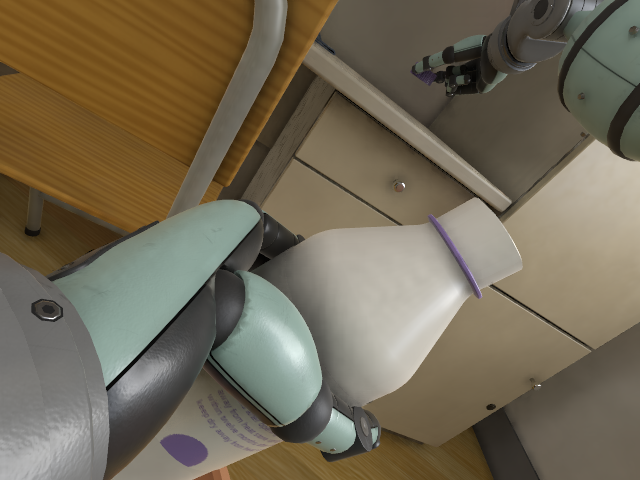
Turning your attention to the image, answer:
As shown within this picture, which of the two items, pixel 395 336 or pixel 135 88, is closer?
pixel 395 336

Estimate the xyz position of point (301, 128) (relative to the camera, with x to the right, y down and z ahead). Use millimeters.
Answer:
(-37, -224, 677)

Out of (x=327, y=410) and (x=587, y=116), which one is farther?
(x=587, y=116)

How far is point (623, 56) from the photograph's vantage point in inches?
9.51

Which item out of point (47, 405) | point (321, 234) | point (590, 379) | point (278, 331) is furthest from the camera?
point (590, 379)

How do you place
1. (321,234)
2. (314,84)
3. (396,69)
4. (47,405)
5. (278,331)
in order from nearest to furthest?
(47,405), (278,331), (321,234), (314,84), (396,69)

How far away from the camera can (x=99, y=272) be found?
0.068m

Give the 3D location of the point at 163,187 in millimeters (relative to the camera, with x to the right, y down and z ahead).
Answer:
(-259, -87, 556)

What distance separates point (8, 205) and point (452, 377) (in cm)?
122.1

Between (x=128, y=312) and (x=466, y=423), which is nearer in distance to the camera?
(x=128, y=312)

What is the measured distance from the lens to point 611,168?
0.566 meters

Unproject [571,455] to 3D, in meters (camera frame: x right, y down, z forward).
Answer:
(0.782, 0.670, 1.046)

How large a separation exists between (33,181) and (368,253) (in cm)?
47.4

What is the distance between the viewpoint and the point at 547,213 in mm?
609

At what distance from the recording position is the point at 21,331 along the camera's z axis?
0.041m

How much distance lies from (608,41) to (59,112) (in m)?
0.699

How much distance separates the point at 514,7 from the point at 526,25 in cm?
6.0

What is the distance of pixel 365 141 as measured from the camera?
1.913 ft

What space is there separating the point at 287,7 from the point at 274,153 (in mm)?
672

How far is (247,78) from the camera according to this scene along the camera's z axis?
0.268m

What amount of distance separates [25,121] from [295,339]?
0.598 metres

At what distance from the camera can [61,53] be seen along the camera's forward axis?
0.285 metres

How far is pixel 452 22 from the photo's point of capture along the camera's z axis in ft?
3.013
